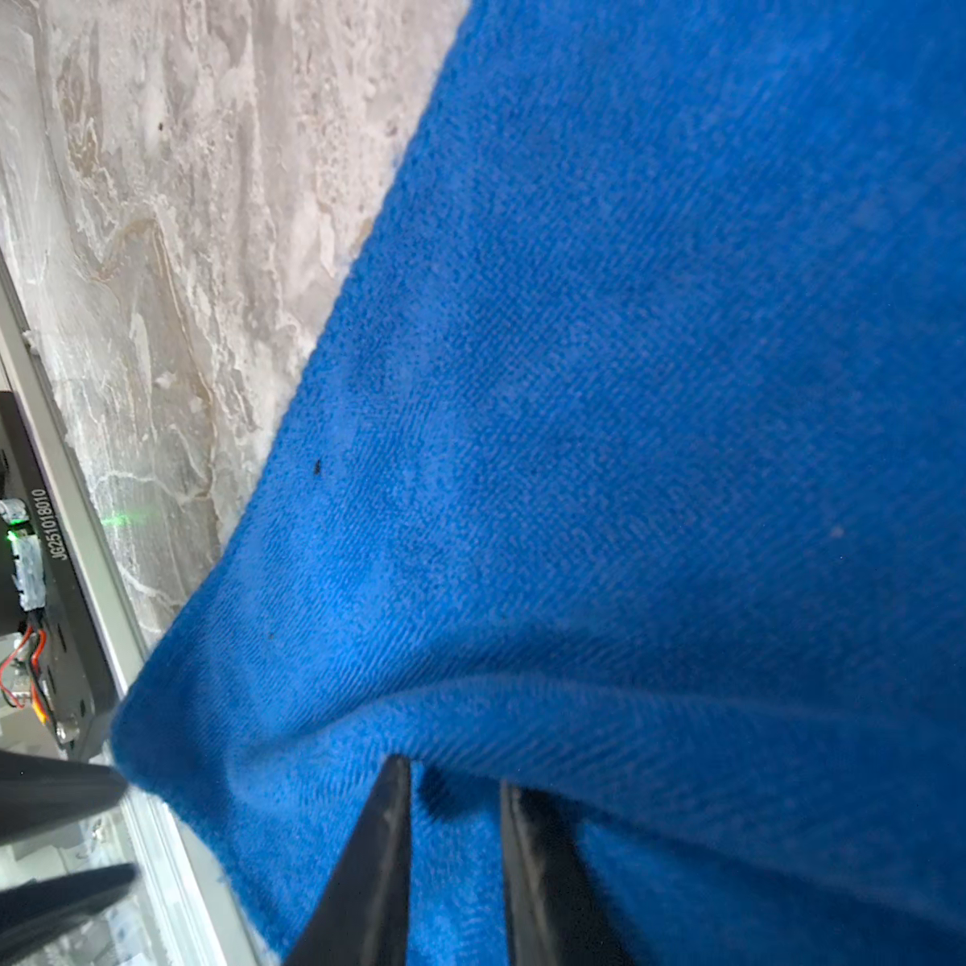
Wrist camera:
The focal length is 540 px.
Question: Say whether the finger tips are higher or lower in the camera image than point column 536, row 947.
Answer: higher

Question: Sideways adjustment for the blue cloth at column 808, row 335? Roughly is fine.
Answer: right 0.04 metres

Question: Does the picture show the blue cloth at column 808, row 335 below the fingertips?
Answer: no

